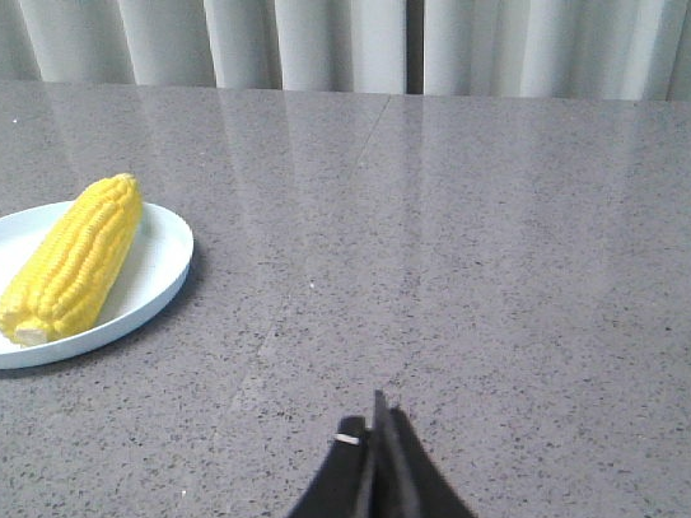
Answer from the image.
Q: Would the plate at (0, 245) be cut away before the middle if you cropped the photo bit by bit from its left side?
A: Yes.
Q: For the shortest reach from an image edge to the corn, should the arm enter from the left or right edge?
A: Left.
